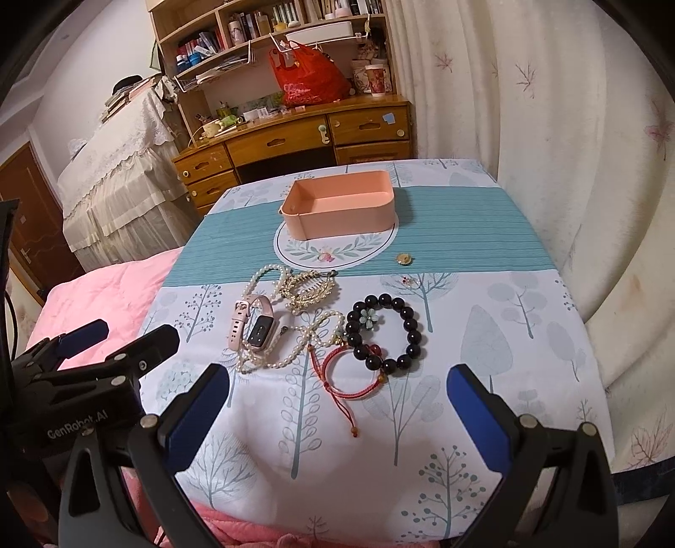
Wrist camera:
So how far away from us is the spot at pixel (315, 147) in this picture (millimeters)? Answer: Around 1011mm
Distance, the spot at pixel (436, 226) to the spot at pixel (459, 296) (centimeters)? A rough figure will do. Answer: Around 14cm
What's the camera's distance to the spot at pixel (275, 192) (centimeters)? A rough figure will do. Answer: Around 54cm
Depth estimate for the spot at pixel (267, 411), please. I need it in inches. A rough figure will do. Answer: Around 9in
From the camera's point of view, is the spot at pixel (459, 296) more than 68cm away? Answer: No
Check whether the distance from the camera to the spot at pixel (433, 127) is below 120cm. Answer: Yes
